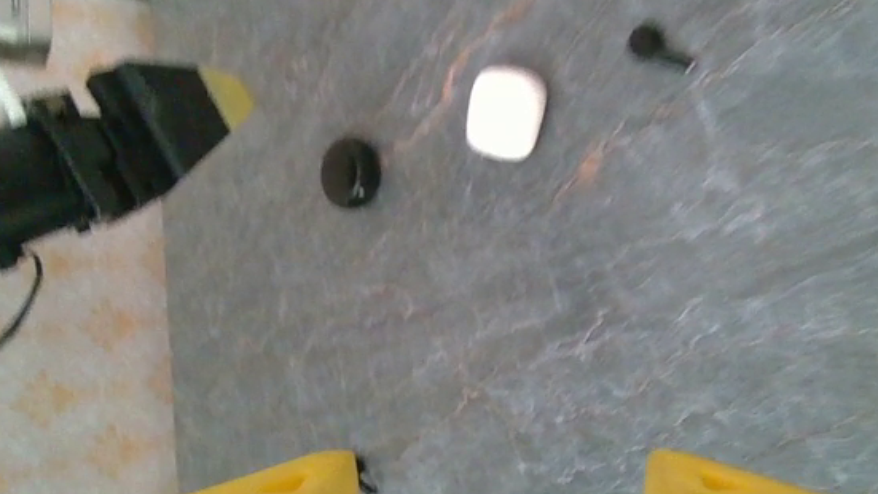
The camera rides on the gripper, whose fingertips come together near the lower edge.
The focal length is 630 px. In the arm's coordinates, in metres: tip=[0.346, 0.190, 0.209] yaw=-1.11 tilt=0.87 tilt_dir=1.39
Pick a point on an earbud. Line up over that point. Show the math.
Earbud: at (660, 47)
Spot straight below the gripper: (848, 346)
Offset right in the picture ≈ -0.071 m
Offset up in the picture ≈ 0.125 m
Picture right, in the arm's axes = (cos(yaw), sin(yaw)) = (cos(-1.11), sin(-1.11)) = (0.445, -0.896)
Picture up, in the arm's axes = (-sin(yaw), cos(yaw)) = (0.896, 0.445)
Move = offset right · picture right + offset up · picture up = -0.071 · (0.445, -0.896) + 0.125 · (0.896, 0.445) = (0.080, 0.119) m
New position = tip + move = (0.346, 0.190) + (0.080, 0.119) = (0.426, 0.309) m
Distance to move = √(0.080² + 0.119²) = 0.143 m
Lined up before the move (within 0.02 m)? 0.143 ≥ 0.02, so no
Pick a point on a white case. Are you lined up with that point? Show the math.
White case: at (507, 110)
Spot straight below the gripper: (848, 346)
Offset right in the picture ≈ -0.150 m
Offset up in the picture ≈ 0.108 m
Picture right, in the arm's axes = (cos(yaw), sin(yaw)) = (cos(-1.11), sin(-1.11)) = (0.445, -0.896)
Picture up, in the arm's axes = (-sin(yaw), cos(yaw)) = (0.896, 0.445)
Move = offset right · picture right + offset up · picture up = -0.150 · (0.445, -0.896) + 0.108 · (0.896, 0.445) = (0.030, 0.182) m
New position = tip + move = (0.346, 0.190) + (0.030, 0.182) = (0.376, 0.372) m
Distance to move = √(0.030² + 0.182²) = 0.184 m
Lined up (within 0.02 m)? 0.184 ≥ 0.02, so no
